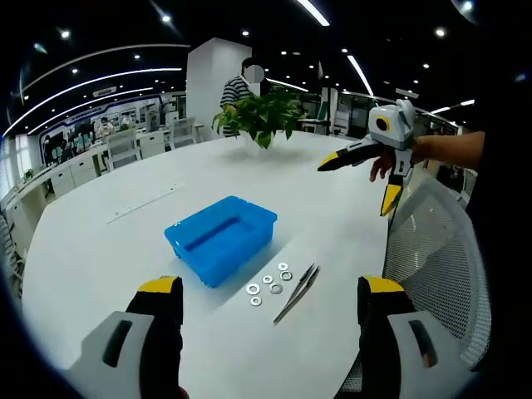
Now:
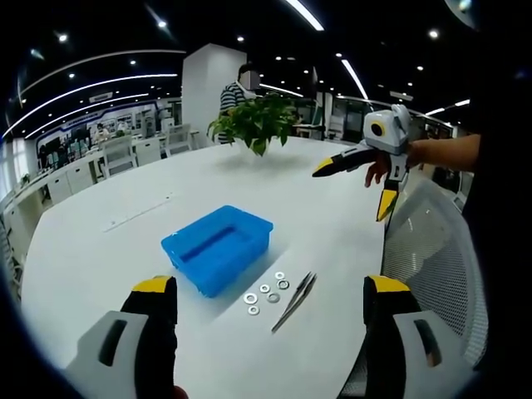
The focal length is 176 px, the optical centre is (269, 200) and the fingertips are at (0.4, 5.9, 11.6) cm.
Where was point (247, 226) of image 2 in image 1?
[251, 217]
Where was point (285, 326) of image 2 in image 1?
[287, 318]
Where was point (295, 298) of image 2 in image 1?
[298, 289]
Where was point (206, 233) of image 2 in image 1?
[210, 224]
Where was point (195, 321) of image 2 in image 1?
[198, 311]
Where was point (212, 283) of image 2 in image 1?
[215, 274]
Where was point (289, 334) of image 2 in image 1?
[291, 326]
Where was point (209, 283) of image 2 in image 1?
[211, 273]
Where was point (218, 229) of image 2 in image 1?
[222, 219]
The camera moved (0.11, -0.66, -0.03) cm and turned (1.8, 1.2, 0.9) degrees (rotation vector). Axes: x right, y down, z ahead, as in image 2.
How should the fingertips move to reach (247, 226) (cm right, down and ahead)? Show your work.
Same point in image 1: (251, 217)
Lens distortion: small
Without the rotation = (251, 217) rotated by (-1.8, -1.2, -0.9) degrees = (248, 223)
Parallax in y = 223 − 226 = -3 px, too small to triangulate
Depth by eye ≈ 34.6 cm
Right of the camera ≈ -4.5 cm
Down from the camera ≈ 5.1 cm
Offset = (right, down, depth) − fingertips = (-4.5, 5.1, 34.6) − (0.4, 5.9, 11.6) = (-4.9, -0.8, 23.0) cm
Between the fingers? no
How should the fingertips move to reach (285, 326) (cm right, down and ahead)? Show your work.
Same point in image 1: (287, 318)
Lens distortion: too large to triangulate
Depth by eye ≈ 18.7 cm
Right of the camera ≈ 2.0 cm
Down from the camera ≈ 16.5 cm
Offset = (right, down, depth) − fingertips = (2.0, 16.5, 18.7) − (0.4, 5.9, 11.6) = (1.6, 10.6, 7.1) cm
Between the fingers? no
